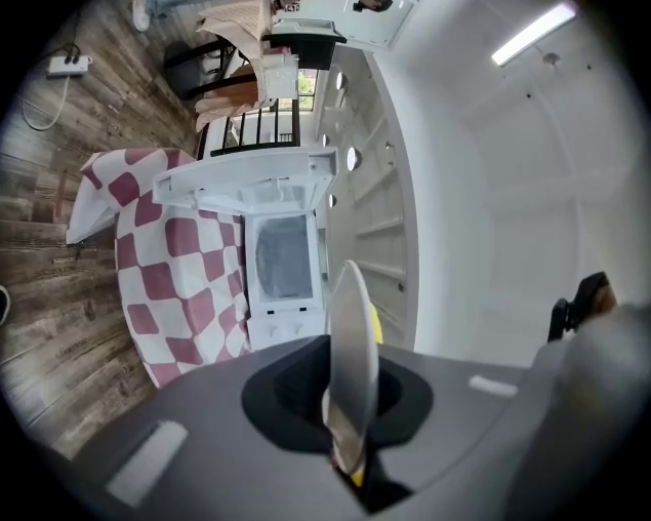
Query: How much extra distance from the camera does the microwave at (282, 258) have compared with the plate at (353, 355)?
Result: 16.4 inches.
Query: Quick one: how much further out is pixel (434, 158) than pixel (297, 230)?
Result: 36.6 inches.
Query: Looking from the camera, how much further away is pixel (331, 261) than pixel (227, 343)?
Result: 213.2 inches.
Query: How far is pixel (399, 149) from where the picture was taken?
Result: 58.1 inches.
